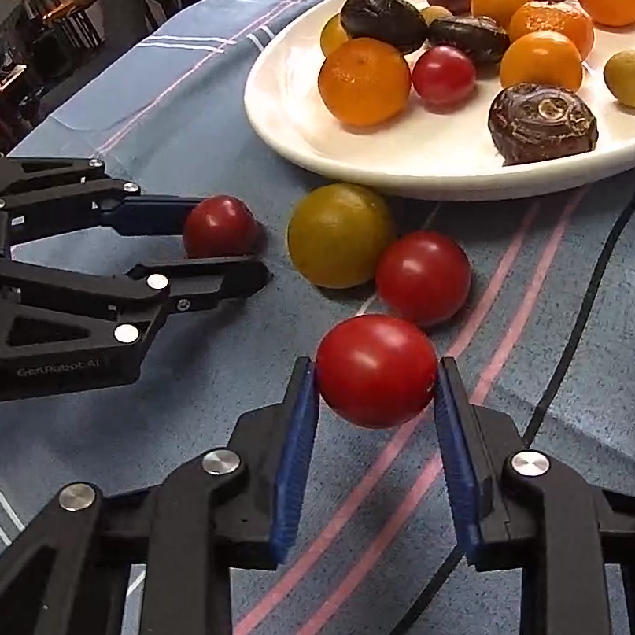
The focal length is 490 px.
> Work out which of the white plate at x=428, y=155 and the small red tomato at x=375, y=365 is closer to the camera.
small red tomato
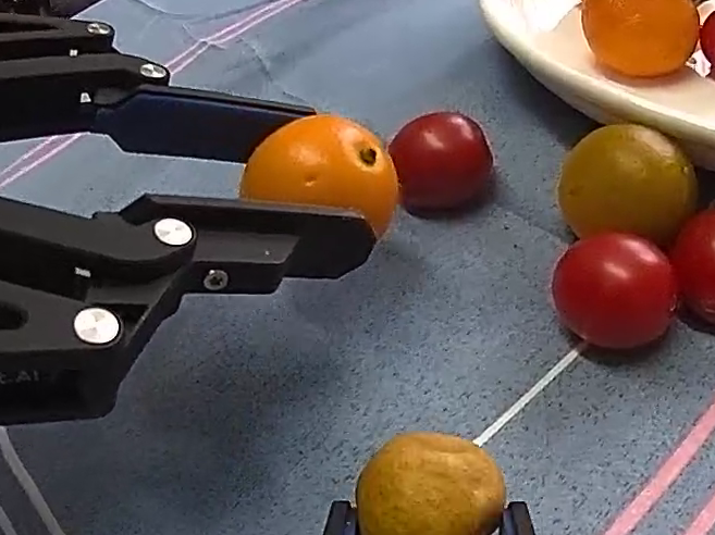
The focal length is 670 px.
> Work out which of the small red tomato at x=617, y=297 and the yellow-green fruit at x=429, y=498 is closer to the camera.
yellow-green fruit
